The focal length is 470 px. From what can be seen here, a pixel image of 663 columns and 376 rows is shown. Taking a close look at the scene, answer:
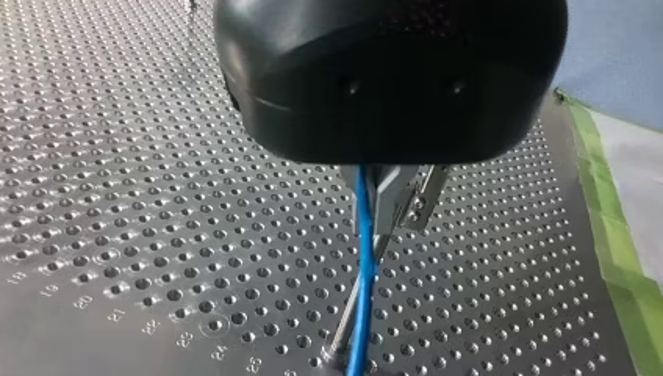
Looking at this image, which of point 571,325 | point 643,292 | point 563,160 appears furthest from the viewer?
point 563,160

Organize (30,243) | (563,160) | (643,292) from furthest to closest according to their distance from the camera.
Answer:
(563,160)
(643,292)
(30,243)

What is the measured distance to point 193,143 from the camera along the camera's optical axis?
408 mm

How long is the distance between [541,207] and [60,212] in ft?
1.338

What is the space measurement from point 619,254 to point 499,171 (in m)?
0.135

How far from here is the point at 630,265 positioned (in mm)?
418

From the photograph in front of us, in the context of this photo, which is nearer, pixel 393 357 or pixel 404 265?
pixel 393 357

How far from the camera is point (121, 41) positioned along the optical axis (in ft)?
1.753

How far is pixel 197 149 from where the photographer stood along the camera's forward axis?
0.403 meters

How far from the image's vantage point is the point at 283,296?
0.297 metres

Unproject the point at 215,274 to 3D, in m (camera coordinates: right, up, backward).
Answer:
(-0.076, -0.045, -0.298)

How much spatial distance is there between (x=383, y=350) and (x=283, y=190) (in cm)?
15.8

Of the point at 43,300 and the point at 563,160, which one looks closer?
the point at 43,300

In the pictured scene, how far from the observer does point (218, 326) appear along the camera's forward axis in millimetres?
269

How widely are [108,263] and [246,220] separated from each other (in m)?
0.096

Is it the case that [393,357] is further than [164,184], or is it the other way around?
[164,184]

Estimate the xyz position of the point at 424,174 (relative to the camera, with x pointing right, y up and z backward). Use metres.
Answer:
(0.037, 0.012, -0.198)

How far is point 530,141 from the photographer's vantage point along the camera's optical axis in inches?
22.99

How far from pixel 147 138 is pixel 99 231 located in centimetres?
12.1

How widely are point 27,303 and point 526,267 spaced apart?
340 millimetres

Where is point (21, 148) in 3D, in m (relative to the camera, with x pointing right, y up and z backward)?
(-0.232, 0.040, -0.350)

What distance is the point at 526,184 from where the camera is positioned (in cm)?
49.6

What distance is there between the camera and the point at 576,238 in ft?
1.417
